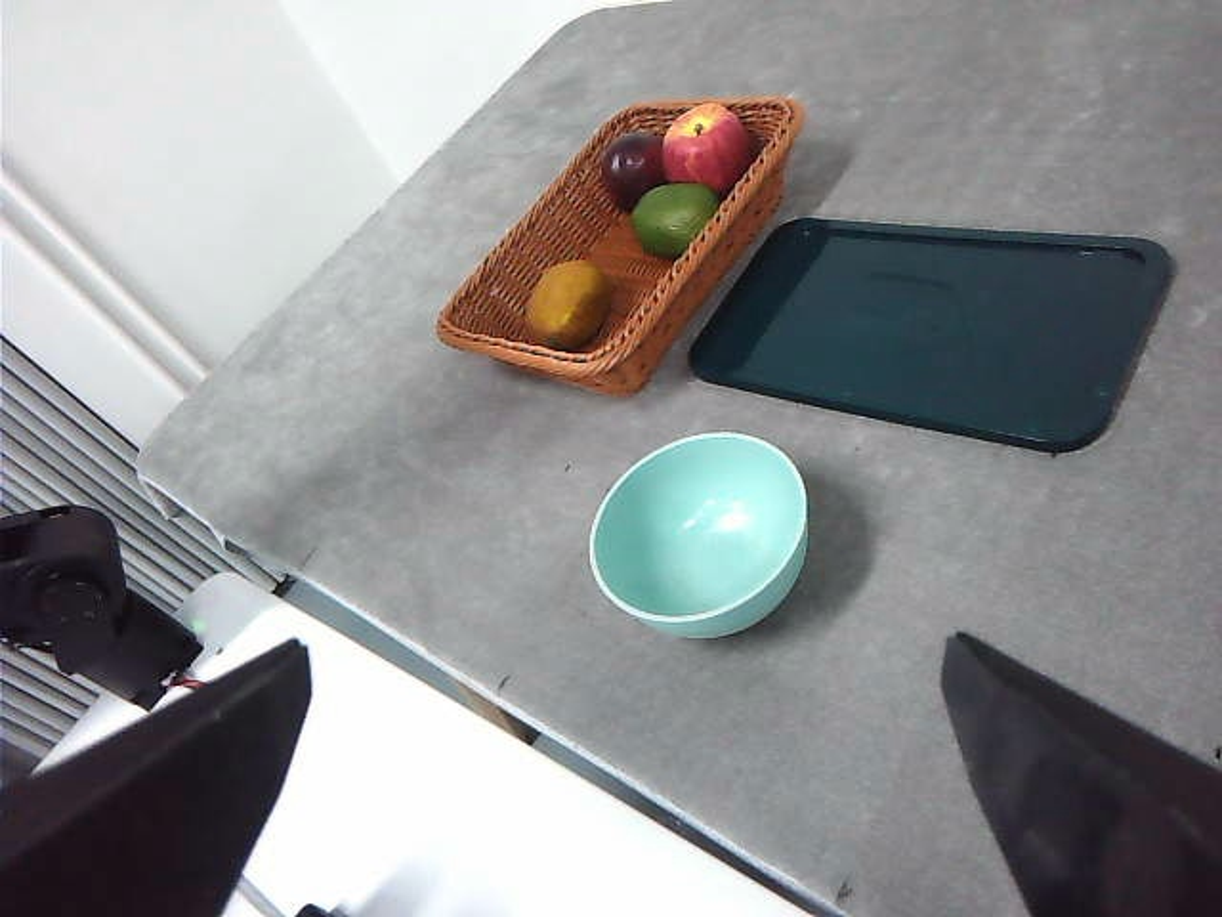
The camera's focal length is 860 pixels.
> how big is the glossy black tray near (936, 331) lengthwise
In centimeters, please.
About 27.2 cm
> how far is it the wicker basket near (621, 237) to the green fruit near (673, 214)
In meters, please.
About 0.100 m
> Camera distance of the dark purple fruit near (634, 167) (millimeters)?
About 692 mm
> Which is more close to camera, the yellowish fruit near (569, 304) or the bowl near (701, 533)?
The bowl
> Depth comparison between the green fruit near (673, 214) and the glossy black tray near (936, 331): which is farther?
The green fruit
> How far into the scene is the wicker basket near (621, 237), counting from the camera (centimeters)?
About 73.1 cm
